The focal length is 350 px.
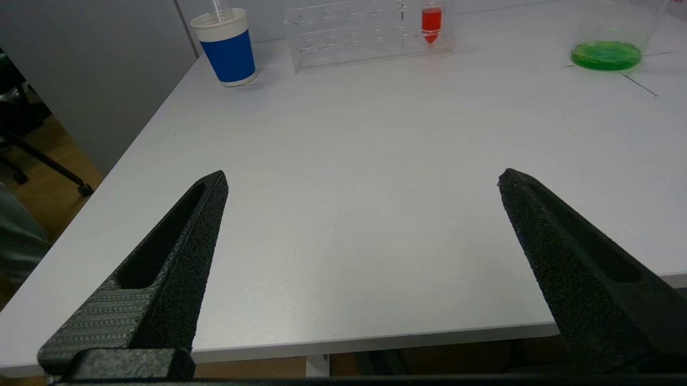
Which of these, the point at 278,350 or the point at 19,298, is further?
the point at 19,298

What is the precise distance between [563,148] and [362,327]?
0.253 m

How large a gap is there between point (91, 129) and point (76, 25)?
0.285m

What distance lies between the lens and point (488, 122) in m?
0.367

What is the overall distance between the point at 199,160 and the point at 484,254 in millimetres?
310

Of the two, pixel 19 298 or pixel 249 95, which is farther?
pixel 249 95

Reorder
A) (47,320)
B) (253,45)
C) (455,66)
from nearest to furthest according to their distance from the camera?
(47,320)
(455,66)
(253,45)

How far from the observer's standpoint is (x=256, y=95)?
1.639 feet

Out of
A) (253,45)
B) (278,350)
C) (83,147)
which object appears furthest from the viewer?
(83,147)

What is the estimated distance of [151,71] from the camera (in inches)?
30.88

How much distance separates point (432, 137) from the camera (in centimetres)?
36.1

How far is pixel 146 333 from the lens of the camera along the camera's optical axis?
69 mm

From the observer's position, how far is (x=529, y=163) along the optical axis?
0.311 meters

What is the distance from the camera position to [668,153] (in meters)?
0.296

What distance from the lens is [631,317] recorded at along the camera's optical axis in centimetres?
6.5

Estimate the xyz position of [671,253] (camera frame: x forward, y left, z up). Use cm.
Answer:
(22.8, -22.0, -4.2)

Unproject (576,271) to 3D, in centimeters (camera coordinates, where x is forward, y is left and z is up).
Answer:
(8.1, -5.6, -1.9)

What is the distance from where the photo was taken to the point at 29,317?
26.3 cm

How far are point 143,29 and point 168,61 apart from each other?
75 mm

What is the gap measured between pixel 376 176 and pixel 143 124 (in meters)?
0.795

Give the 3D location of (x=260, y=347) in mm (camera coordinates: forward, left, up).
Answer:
(221, 51, -101)

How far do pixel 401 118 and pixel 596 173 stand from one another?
0.193m
